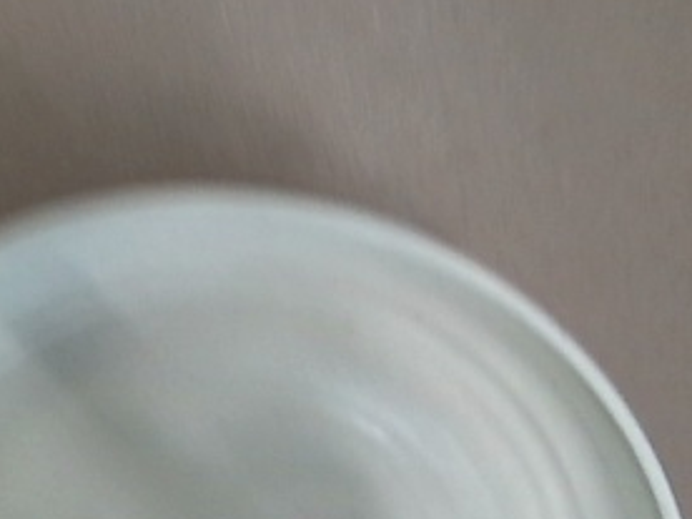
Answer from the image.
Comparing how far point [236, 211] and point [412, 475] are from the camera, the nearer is point [236, 211].
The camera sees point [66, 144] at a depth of 7.9 in.
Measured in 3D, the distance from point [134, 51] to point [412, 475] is 4.2 in.
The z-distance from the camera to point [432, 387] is 8.1 in.
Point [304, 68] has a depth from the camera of 8.0 in.
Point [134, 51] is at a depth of 7.8 in.
